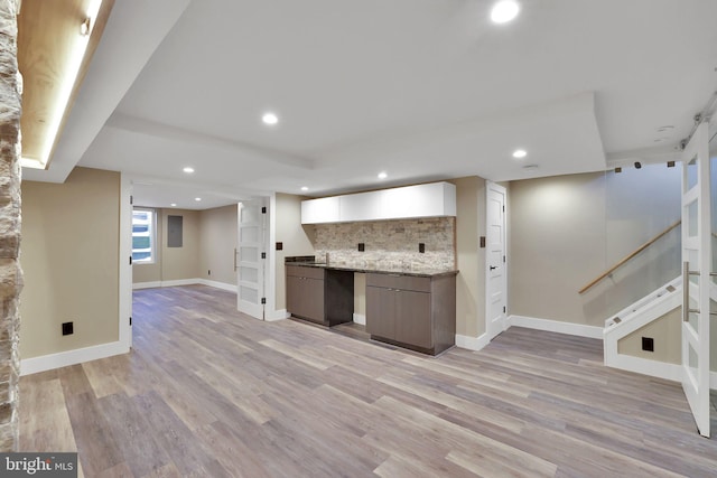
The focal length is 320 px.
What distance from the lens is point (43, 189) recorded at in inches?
136

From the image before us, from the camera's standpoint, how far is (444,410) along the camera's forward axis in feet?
8.46

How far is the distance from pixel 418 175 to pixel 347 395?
259 centimetres

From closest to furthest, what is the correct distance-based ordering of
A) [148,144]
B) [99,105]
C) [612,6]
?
[612,6]
[99,105]
[148,144]

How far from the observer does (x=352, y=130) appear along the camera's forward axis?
2760mm

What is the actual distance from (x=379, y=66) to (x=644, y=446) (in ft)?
9.83

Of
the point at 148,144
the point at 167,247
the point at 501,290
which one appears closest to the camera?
the point at 148,144

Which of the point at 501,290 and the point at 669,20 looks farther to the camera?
the point at 501,290

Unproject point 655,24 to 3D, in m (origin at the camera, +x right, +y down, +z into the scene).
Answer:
(1.33, -0.96, 1.43)

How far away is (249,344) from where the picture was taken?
418cm

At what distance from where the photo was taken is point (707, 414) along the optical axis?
225 cm

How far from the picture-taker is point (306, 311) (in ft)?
17.1

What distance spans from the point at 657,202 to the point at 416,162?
269 cm

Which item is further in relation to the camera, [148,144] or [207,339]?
[207,339]

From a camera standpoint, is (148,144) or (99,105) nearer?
(99,105)

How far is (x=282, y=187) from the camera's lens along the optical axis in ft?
16.3

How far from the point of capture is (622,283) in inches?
156

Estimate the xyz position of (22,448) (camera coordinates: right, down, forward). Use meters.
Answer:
(-2.28, 1.42, 2.17)

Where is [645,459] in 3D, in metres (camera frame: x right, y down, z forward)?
(1.82, 1.40, 2.03)

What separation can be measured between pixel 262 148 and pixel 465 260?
2794 millimetres

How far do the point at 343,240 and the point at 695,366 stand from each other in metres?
4.37

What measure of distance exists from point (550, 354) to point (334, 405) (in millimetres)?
2761

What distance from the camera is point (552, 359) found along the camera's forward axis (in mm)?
3652
